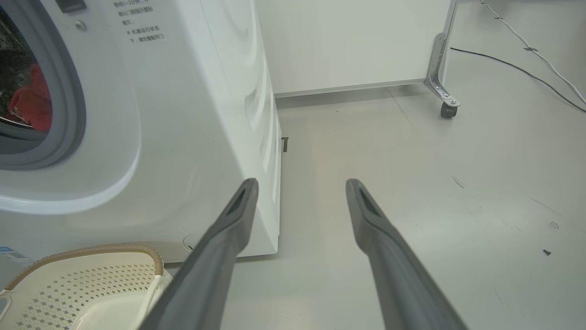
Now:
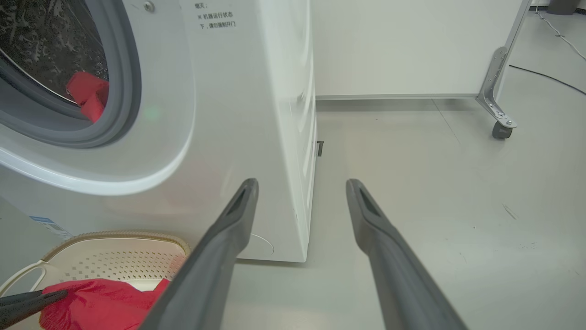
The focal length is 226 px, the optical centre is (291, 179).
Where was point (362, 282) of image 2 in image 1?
[332, 265]
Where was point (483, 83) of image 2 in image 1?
[428, 68]
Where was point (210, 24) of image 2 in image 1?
[140, 38]
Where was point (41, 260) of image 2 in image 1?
[5, 289]
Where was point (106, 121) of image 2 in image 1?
[53, 139]
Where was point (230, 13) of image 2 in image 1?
[157, 27]
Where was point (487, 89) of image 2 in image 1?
[432, 73]
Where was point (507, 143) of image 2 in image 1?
[454, 121]
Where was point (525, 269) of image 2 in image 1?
[475, 233]
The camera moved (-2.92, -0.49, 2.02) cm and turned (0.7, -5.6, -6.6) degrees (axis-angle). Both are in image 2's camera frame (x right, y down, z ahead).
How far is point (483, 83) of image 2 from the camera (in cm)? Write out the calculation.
In image 1: (428, 68)
Lens distortion: too large to triangulate
Depth ≈ 72.3 cm
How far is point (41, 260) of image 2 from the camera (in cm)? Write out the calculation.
In image 1: (5, 289)
Lens distortion: too large to triangulate
Depth ≈ 35.4 cm
